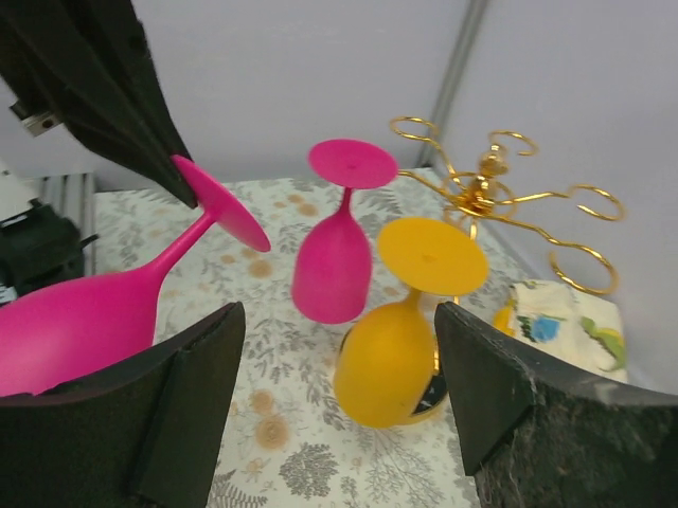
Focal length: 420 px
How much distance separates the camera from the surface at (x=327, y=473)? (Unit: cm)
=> 44.9 centimetres.
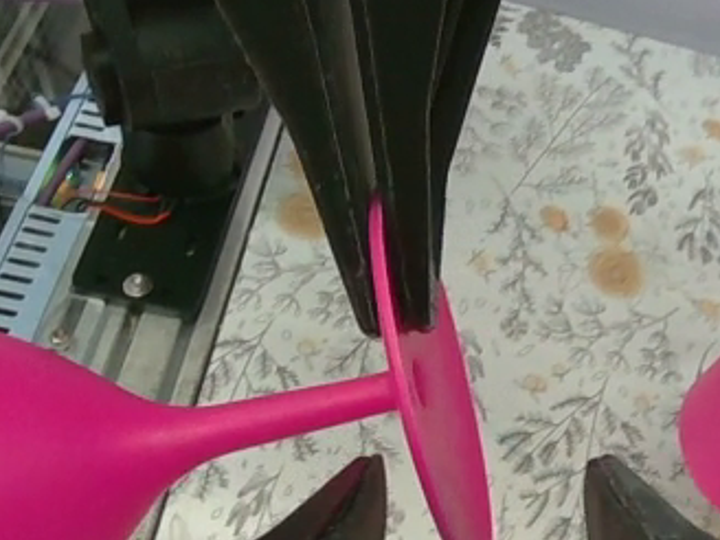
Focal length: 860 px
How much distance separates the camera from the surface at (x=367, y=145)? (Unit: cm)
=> 13.9 centimetres.
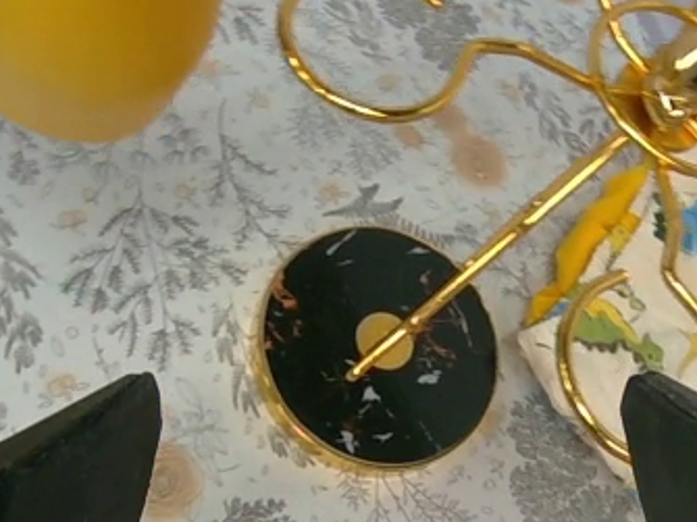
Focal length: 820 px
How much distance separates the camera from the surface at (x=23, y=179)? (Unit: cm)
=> 48.0 centimetres.
